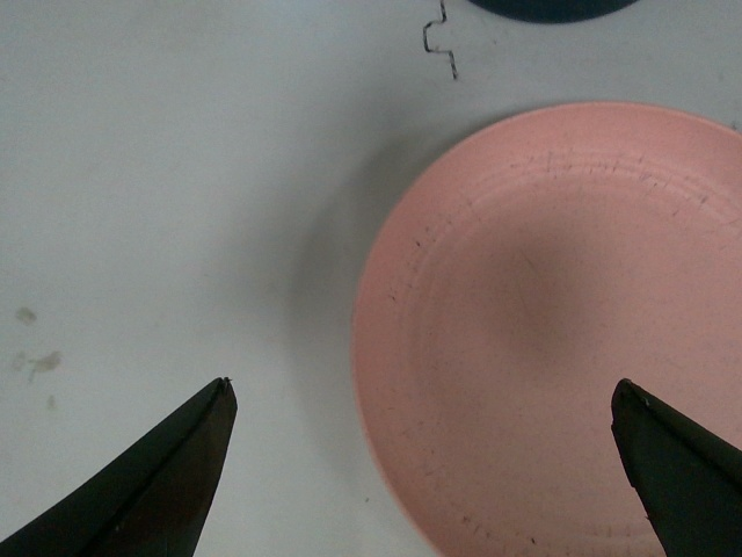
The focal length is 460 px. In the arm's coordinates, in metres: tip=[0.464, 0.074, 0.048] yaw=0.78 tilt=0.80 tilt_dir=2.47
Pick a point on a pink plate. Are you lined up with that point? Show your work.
Pink plate: at (560, 260)
Going straight down, the gripper lands at: (413, 399)
Gap right in the image: about 0.073 m
Gap up in the image: about 0.068 m
Image right, in the arm's axes = (cos(yaw), sin(yaw)) = (cos(0.78), sin(0.78)) = (0.711, 0.703)
Image up, in the arm's axes = (-sin(yaw), cos(yaw)) = (-0.703, 0.711)
Move = gap right * image right + gap up * image up = 0.073 * (0.711, 0.703) + 0.068 * (-0.703, 0.711) = (0.004, 0.100) m
New position = tip + move = (0.464, 0.074) + (0.004, 0.100) = (0.468, 0.174) m
Distance to move = sqrt(0.004^2 + 0.100^2) = 0.100 m
Lined up (within 0.02 m)? 0.100 >= 0.02, so no
